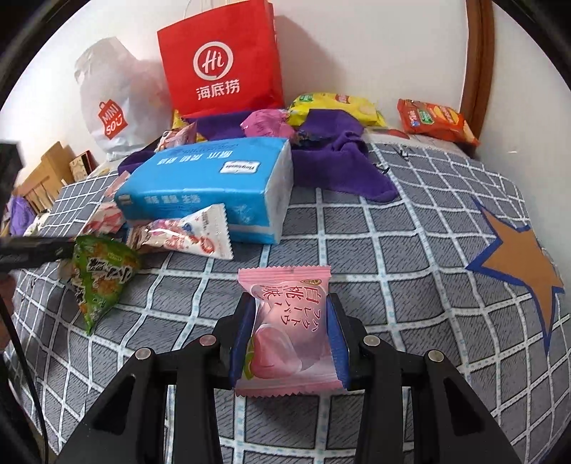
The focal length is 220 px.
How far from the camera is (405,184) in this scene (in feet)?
0.695

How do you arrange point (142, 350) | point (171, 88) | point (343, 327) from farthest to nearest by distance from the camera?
point (171, 88) > point (343, 327) > point (142, 350)

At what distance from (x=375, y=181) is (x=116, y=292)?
0.254 meters

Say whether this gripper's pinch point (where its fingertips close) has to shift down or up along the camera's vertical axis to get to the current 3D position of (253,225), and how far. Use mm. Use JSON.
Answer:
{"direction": "up", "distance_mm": 49}

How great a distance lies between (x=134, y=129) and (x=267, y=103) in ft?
1.008

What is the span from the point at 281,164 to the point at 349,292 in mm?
106

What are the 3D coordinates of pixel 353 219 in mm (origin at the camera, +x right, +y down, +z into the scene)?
(55, -21, 185)

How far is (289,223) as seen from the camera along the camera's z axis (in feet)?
0.613

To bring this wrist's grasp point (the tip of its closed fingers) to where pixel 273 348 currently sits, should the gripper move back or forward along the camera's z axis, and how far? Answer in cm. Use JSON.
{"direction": "back", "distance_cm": 3.5}

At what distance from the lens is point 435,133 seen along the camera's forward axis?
343 millimetres

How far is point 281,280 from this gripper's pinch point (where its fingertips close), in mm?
19

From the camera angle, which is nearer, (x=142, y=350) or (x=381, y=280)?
(x=142, y=350)

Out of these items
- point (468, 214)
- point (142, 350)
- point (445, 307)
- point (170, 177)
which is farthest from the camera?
point (468, 214)

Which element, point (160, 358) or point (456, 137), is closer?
point (160, 358)

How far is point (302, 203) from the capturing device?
0.204 m

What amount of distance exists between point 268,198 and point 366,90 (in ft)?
1.492

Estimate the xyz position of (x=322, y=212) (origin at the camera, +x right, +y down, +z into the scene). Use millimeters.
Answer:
(28, -28, 194)

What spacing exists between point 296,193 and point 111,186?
9.64 inches

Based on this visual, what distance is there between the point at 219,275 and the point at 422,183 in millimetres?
235

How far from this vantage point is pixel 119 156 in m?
0.400

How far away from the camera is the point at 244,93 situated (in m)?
0.337

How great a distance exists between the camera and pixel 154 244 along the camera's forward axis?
15.1cm

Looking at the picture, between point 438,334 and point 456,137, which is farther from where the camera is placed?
point 456,137

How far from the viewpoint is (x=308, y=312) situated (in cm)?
10.7

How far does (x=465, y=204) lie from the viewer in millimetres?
190

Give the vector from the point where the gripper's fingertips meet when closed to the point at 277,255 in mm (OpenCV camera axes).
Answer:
(-10, -28, 35)

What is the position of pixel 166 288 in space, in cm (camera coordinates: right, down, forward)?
(-9.4, 3.5, 14.8)
